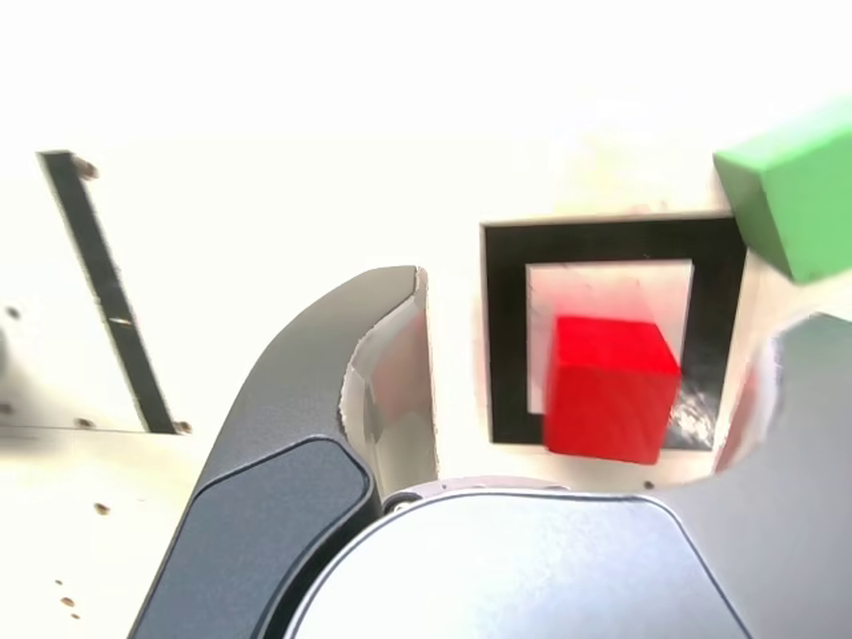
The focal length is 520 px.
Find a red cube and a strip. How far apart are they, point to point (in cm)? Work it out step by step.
Red cube: pixel (610, 386), depth ≈ 17.9 cm
Strip: pixel (107, 308), depth ≈ 25.4 cm
Difference across the image ≈ 22.2 cm
Depth difference = 25.4 − 17.9 = 7.5 cm
Total distance = √(difference across the image² + depth difference²) = √(22.2² + 7.5²) = 23.4 cm
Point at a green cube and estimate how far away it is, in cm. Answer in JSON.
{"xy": [792, 201], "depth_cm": 14.3}
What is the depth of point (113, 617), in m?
0.375
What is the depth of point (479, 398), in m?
0.237
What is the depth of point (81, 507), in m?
0.326
